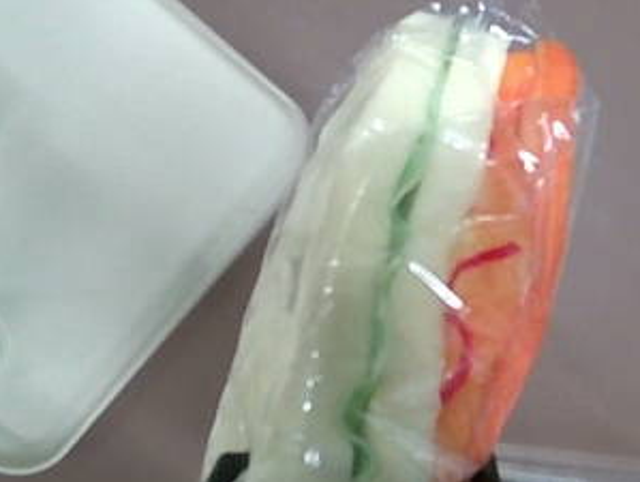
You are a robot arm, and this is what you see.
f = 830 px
<question>Of the point at <163, 397> and the point at <463, 228>, which sits deeper in the scene?</question>
<answer>the point at <163, 397></answer>
<question>Along the viewing direction, how far away is the cream tray seen at <86, 228>? A rough figure will do.</question>
<answer>479 millimeters</answer>
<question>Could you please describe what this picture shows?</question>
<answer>The picture shows an item resembling a toy sandwich or hot dog in clear plastic wrapping, beside a pale tray on a greyish-brown surface.</answer>
<question>Quick one: depth of the sandwich seen at <401, 333>? A rough figure will do.</question>
<answer>141 millimeters</answer>
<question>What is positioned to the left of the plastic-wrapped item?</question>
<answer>A white tray with rounded corners is next to it on the left.</answer>
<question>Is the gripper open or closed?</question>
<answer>Open, with its fingers apart.</answer>
